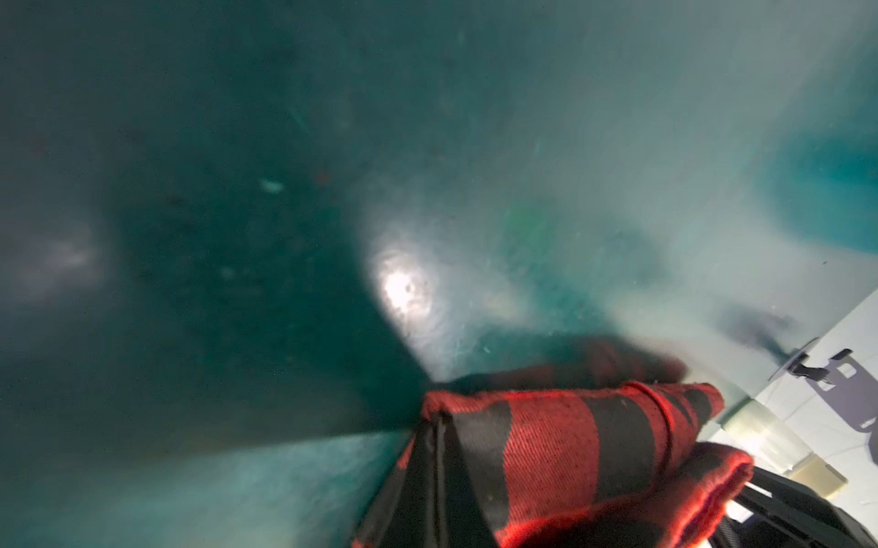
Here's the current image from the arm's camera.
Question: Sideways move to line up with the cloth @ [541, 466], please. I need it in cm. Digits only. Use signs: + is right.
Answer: 3.2

